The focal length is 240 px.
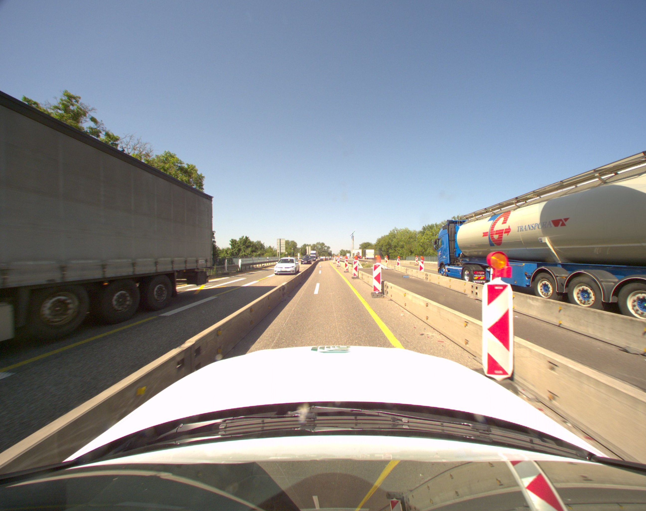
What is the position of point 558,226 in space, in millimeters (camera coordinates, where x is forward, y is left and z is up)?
(7157, -6843, 814)

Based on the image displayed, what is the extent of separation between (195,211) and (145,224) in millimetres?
2550

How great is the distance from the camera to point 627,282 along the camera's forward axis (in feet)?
17.7

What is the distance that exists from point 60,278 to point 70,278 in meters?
0.18

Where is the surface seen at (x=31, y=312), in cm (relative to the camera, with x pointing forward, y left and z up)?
(400, 490, -95)

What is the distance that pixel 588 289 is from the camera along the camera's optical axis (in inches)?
247

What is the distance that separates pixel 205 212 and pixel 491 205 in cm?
1233

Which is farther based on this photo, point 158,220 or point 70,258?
point 158,220

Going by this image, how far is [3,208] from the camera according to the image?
3.60 meters

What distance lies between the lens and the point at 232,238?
56.1 meters

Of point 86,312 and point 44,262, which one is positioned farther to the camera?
point 86,312

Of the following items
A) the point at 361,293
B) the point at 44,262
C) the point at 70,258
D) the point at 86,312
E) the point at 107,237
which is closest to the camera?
the point at 44,262

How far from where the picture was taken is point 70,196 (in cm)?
453

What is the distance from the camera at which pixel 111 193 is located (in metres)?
5.39

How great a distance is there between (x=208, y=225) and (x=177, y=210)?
2.00 m

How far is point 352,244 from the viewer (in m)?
50.2

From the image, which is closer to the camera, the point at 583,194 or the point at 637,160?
the point at 637,160

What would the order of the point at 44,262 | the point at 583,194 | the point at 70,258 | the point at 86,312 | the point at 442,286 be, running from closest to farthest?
the point at 44,262 < the point at 70,258 < the point at 86,312 < the point at 583,194 < the point at 442,286

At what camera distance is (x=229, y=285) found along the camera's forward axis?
1299 cm

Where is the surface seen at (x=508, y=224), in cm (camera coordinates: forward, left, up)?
(954, -714, 114)

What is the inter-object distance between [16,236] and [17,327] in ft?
4.62

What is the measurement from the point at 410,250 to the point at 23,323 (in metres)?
72.7

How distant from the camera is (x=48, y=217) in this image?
164 inches
